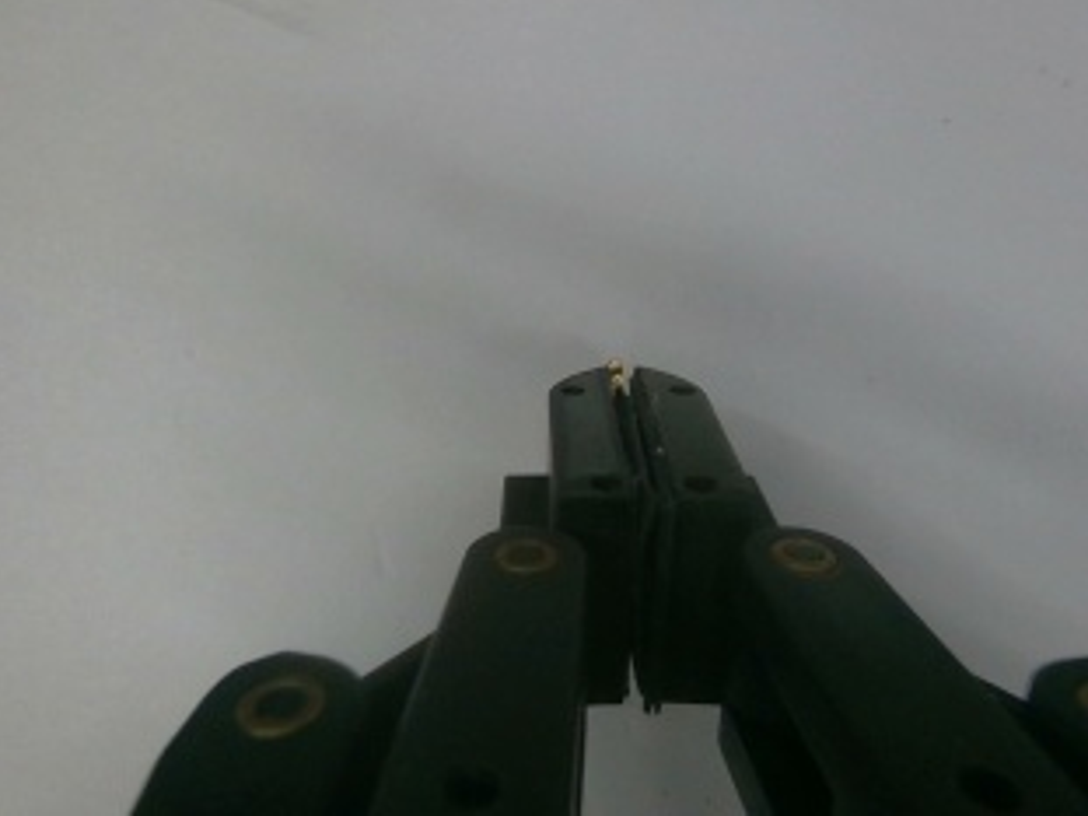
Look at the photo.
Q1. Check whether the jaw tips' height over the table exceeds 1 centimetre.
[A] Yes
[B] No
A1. A

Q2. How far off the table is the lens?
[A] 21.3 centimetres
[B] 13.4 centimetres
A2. B

